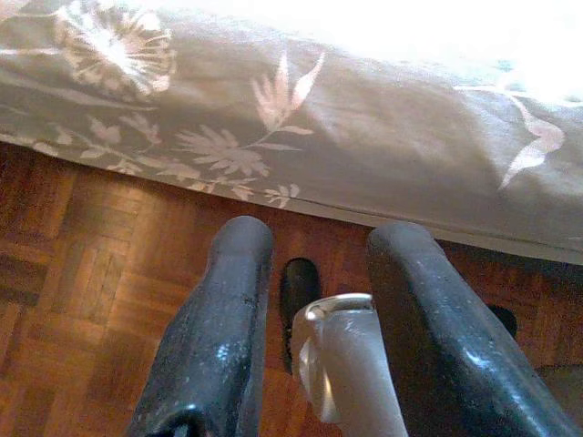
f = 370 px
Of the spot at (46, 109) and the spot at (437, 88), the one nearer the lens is the spot at (437, 88).
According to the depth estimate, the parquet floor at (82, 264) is 26.0 inches from the camera.
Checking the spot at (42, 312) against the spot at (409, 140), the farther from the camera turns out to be the spot at (42, 312).
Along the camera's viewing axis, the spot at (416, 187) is 11.9 inches out.
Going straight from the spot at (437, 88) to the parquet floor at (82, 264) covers 25.9 inches.
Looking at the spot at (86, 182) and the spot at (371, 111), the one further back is the spot at (86, 182).
